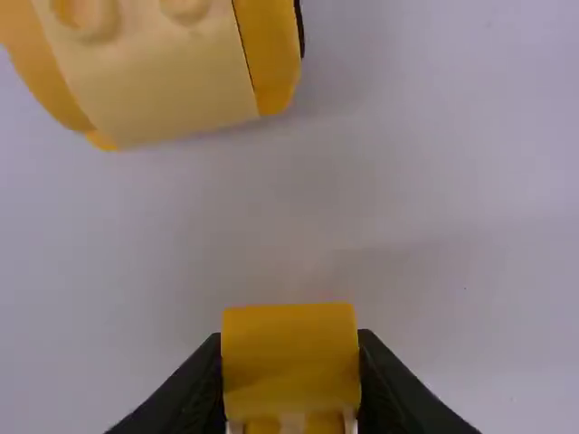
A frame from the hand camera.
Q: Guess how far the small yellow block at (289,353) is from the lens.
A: approximately 8.2 cm
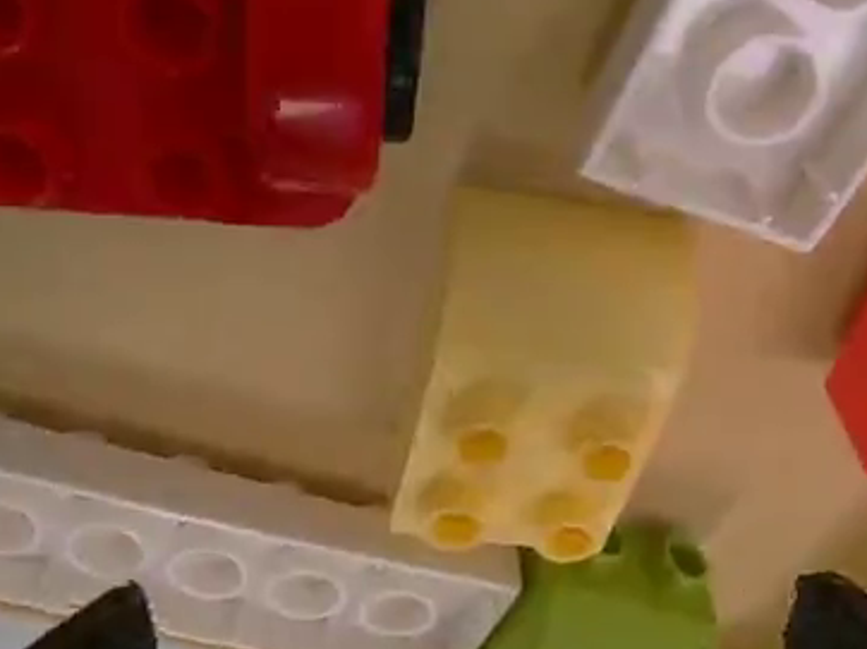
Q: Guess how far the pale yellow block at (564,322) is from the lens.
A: approximately 11.5 cm
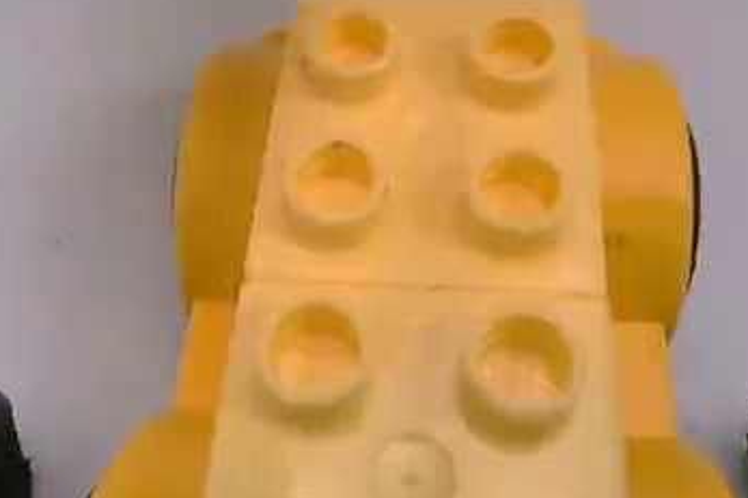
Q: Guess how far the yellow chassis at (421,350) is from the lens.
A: approximately 6.8 cm
